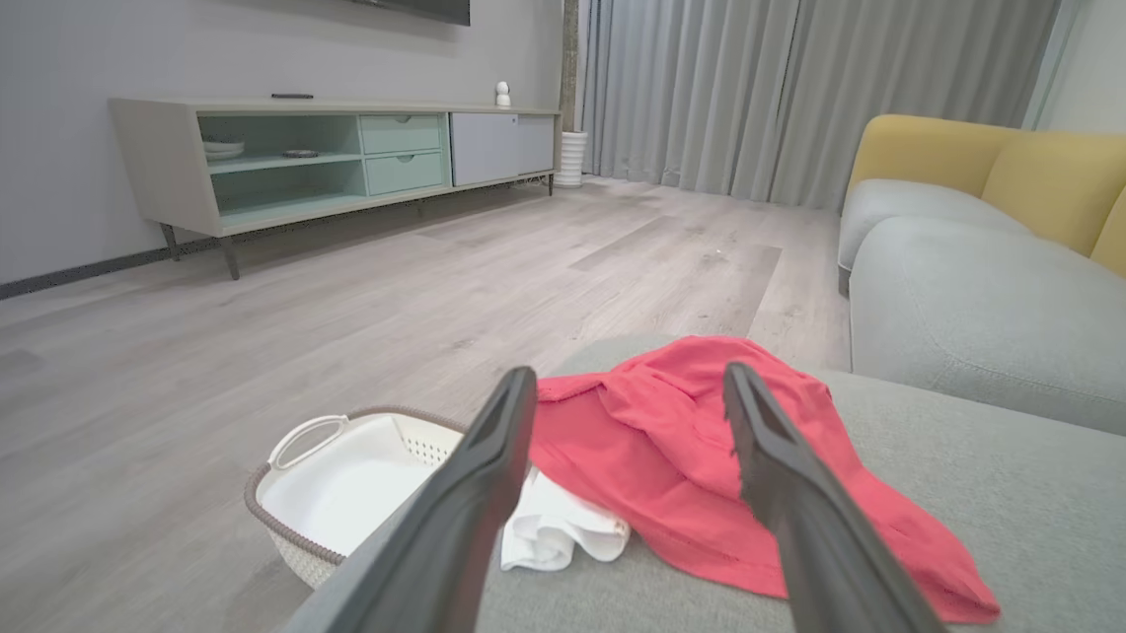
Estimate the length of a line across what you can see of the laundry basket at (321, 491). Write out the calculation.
True size ≈ 24.2 cm
Opposite edges: (273, 540), (406, 408)
Apparent size = sqrt((406 - 273)^2 + (540 - 408)^2) = 187 px
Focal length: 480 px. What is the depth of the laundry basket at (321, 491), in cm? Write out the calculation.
Depth = focal length * true size / apparent size = 480 * 24.2 / 187 = 62.1 cm
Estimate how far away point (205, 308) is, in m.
1.288
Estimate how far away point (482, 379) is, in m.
1.101
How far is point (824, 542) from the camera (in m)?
0.063
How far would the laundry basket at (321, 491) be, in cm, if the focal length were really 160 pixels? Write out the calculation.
Depth = focal length * true size / apparent size = 160 * 24.2 / 187 = 20.7 cm
